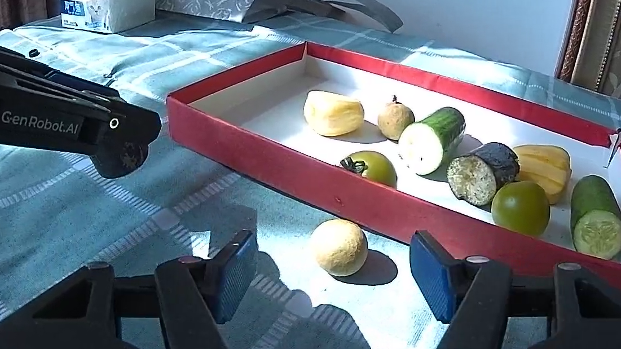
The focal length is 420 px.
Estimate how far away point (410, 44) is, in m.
0.561
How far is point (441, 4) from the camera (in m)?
0.710
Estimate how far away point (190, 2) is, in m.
0.568
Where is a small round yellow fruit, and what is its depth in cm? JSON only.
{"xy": [338, 244], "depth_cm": 19.1}
